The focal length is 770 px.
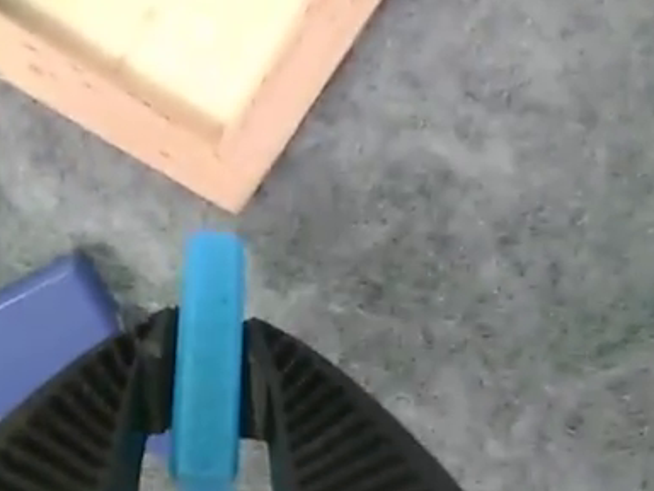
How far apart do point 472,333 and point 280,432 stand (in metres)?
0.07

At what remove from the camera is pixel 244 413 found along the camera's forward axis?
4.54 inches

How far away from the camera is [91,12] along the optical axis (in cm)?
12.3

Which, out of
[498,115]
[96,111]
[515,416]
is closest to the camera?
[96,111]

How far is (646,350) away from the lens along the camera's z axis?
16.8 cm

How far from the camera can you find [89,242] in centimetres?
14.1

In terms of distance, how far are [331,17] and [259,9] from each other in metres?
0.01

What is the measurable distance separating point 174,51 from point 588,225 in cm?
8.6

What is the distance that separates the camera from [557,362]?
166 millimetres

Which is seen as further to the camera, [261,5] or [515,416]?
[515,416]

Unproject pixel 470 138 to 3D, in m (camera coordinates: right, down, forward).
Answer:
(0.026, -0.020, 0.146)

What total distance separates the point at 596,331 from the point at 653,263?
0.02m

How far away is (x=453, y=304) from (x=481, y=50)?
49 mm

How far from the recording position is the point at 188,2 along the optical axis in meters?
0.12

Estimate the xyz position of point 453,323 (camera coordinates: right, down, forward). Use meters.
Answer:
(0.025, 0.015, 0.159)

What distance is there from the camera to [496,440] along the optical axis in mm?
171

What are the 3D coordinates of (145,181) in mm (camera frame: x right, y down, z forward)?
(-33, -12, 138)

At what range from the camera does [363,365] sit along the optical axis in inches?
6.28

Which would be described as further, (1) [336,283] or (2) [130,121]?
(1) [336,283]

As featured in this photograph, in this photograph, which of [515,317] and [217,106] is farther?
[515,317]

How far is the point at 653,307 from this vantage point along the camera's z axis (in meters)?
0.17

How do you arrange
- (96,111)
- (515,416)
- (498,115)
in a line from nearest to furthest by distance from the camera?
(96,111)
(498,115)
(515,416)

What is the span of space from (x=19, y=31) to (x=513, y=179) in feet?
0.30
